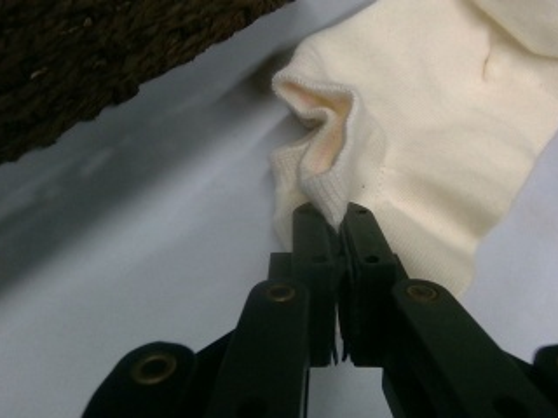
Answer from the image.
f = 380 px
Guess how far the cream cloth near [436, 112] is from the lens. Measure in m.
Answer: around 0.131 metres
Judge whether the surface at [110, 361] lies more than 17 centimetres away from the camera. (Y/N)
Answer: N
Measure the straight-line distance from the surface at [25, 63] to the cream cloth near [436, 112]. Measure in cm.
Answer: around 12.2 centimetres
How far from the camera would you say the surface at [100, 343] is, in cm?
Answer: around 10.3 centimetres
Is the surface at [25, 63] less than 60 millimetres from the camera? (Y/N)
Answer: N
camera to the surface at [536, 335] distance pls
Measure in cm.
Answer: around 12.6 centimetres
